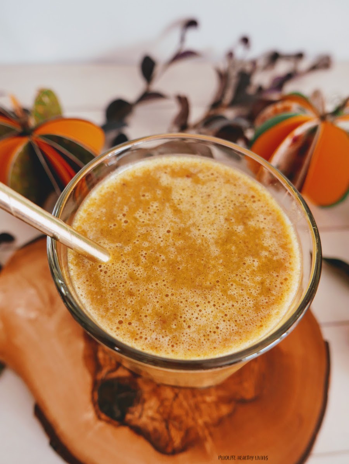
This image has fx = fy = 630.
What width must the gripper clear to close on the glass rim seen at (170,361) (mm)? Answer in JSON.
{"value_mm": 83}
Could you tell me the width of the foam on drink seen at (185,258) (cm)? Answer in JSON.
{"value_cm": 8}
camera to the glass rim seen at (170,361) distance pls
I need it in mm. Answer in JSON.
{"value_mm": 182}
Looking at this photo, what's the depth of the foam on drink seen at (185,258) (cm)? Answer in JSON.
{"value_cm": 21}
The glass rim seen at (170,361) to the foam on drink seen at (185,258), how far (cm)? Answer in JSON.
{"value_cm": 4}
